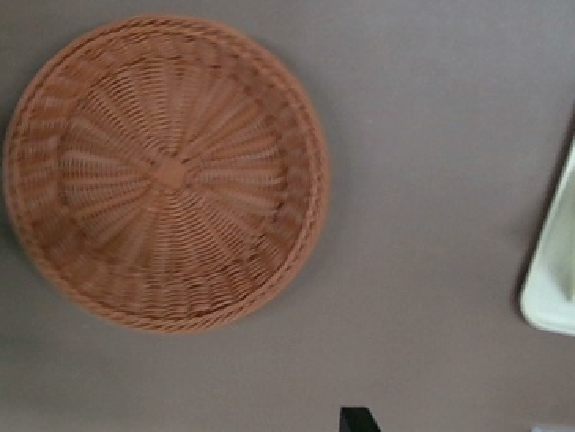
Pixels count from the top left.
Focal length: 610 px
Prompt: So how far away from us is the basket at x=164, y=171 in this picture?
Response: Depth: 22.8 inches.

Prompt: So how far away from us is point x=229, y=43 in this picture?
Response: Depth: 20.5 inches.

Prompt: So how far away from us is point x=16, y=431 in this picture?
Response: Depth: 25.9 inches.

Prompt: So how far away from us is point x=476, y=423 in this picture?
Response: Depth: 27.2 inches.

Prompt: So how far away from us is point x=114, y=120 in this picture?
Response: Depth: 22.1 inches.

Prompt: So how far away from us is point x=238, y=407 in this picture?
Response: Depth: 26.3 inches.

